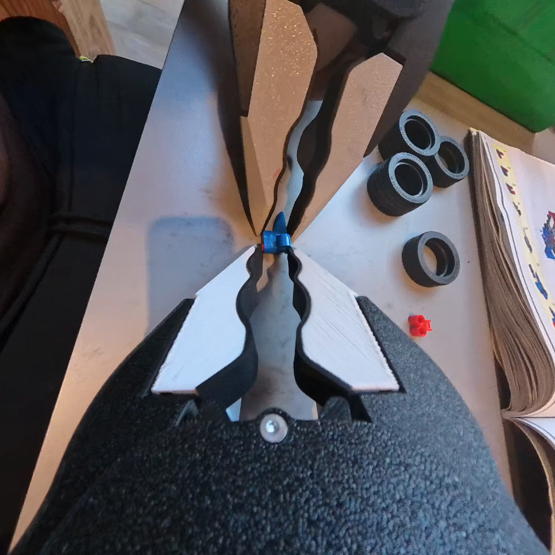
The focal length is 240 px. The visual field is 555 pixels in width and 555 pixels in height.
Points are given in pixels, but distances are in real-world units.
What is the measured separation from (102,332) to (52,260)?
118mm

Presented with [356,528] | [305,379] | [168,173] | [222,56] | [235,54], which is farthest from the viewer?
[222,56]

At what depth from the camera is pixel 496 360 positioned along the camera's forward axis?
200mm

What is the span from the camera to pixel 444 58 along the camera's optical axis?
9.17 inches

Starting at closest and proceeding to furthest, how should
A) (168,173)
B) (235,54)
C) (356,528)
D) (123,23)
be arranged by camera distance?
(356,528), (235,54), (168,173), (123,23)

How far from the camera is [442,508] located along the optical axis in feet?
0.14

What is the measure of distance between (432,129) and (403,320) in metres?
0.16

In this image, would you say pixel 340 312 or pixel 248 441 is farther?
pixel 340 312

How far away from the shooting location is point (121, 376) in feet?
0.21

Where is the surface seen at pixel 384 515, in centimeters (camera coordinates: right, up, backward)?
(1.8, -4.0, -4.1)

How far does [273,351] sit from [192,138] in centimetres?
14.5

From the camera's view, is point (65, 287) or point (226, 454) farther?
point (65, 287)

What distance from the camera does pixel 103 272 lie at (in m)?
0.12

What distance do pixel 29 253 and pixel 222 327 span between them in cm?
19.5

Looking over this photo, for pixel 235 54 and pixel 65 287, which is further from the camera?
pixel 65 287

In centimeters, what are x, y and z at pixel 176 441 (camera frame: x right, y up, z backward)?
(-2.1, -3.4, -4.9)

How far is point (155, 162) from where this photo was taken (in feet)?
0.47

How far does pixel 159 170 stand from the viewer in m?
0.14

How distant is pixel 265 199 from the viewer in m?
0.13

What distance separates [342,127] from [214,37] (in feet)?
0.46

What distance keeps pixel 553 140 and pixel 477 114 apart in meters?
0.13

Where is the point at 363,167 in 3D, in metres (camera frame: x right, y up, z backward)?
(0.069, 0.089, -0.195)

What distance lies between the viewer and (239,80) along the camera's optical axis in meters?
0.10
